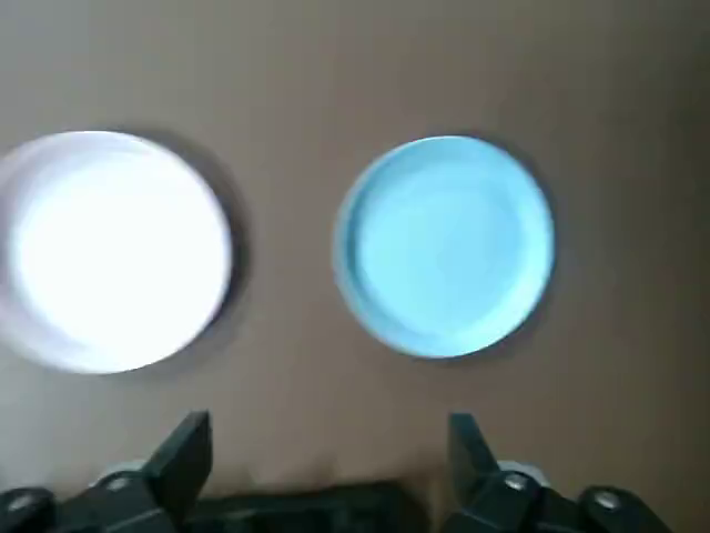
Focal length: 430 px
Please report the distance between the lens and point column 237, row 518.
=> That's 353 millimeters.
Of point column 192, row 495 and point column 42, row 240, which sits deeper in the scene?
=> Point column 42, row 240 is further away.
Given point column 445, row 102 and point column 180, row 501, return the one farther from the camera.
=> That's point column 445, row 102.
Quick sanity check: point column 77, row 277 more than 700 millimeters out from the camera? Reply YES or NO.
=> NO
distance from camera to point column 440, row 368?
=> Maybe 388 millimeters.
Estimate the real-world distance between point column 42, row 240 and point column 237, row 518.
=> That's roughly 275 millimeters.
